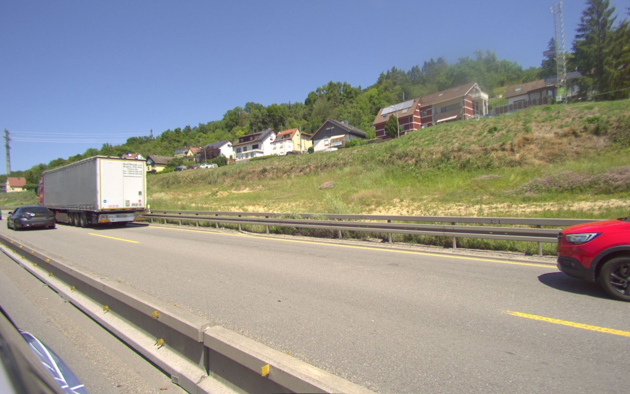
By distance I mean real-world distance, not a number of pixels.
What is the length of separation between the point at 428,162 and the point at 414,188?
537cm

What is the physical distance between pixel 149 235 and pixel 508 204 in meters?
16.9

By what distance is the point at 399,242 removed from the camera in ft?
33.8

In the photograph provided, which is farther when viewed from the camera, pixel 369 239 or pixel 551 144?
pixel 551 144

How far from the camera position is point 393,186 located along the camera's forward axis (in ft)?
91.7

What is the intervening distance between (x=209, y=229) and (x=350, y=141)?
63.9m

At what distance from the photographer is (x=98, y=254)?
9.38 m

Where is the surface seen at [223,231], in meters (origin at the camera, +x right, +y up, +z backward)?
(-4.20, -1.68, -15.84)

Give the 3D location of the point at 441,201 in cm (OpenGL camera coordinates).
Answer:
(778, -31, -1935)

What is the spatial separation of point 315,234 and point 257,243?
2.30 m

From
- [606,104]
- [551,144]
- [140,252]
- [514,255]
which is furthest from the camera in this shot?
[606,104]

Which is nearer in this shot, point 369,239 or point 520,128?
point 369,239

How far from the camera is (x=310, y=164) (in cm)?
5575

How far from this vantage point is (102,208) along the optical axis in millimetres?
17031

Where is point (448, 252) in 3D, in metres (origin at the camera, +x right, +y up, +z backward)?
(3.54, -1.42, -8.38)

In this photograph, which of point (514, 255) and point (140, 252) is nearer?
point (514, 255)

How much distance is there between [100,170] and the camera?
17.3m

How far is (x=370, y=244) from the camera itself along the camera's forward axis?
10336 millimetres

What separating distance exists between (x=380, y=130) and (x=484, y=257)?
64.4 meters

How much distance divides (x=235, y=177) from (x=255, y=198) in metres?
31.2

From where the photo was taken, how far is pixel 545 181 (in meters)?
16.8

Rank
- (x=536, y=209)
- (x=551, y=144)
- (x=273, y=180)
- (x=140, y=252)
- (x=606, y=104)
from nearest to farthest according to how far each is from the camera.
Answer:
(x=140, y=252)
(x=536, y=209)
(x=551, y=144)
(x=606, y=104)
(x=273, y=180)

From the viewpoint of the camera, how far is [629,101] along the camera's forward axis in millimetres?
28261
